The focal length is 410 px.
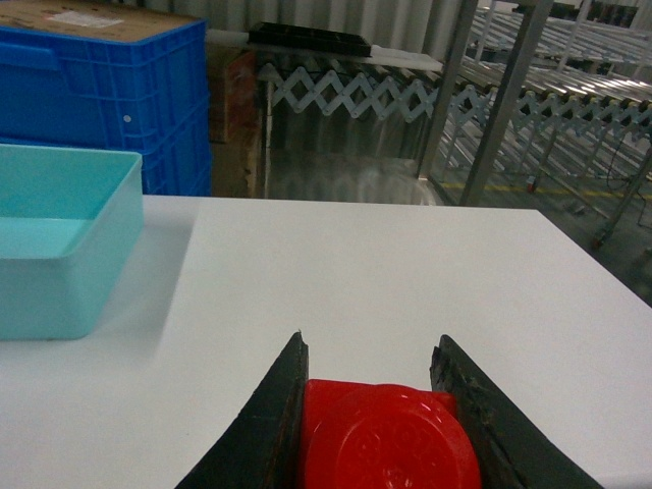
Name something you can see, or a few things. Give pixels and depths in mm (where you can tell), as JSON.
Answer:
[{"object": "red block", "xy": [386, 442], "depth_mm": 67}, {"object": "white table", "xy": [357, 265]}]

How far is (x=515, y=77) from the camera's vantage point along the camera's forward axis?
938mm

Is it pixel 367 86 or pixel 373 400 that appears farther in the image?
pixel 367 86

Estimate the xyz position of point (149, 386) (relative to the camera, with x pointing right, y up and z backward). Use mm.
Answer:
(-160, -117, -357)

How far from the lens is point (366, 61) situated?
1547mm

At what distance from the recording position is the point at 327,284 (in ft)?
1.681

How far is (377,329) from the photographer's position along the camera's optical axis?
45.9 cm

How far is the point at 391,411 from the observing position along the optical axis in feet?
0.226

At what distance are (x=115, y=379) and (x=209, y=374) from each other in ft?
0.261

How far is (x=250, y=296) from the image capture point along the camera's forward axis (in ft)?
1.547

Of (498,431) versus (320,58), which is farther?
(320,58)

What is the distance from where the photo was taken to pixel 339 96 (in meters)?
1.499

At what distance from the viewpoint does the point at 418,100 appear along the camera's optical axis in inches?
61.95

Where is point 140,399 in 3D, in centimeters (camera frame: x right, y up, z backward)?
(-16.3, -12.4, -34.7)

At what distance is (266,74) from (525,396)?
1320 mm

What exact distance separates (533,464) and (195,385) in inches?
13.74

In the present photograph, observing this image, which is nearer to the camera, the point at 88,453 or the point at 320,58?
the point at 88,453

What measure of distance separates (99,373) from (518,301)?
490 mm
